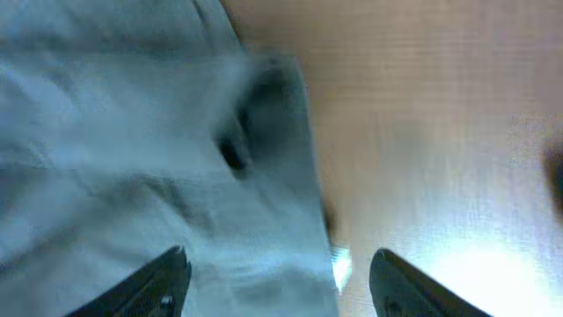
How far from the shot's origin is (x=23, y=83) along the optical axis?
8.28 inches

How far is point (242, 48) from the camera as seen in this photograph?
0.171m

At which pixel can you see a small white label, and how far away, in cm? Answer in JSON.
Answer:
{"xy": [340, 266], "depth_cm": 17.2}

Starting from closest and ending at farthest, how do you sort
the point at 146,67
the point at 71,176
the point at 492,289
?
the point at 492,289 < the point at 146,67 < the point at 71,176

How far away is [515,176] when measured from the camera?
0.144m

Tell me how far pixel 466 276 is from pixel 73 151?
27.1 cm

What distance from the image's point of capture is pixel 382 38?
0.152 metres

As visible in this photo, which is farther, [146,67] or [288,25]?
[146,67]

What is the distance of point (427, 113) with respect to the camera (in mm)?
151

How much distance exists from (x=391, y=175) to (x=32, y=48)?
263 millimetres

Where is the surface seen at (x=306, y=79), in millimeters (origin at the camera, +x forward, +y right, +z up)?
(164, 16, 45)

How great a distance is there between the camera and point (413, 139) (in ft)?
0.506

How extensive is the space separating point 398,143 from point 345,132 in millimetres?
30

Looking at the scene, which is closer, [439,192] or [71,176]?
[439,192]

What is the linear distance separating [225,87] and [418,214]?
0.437 ft

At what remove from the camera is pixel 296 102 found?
16.6 cm

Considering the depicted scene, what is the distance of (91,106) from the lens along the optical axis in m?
0.199

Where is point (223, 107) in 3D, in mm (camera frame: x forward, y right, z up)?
(175, -34, 30)
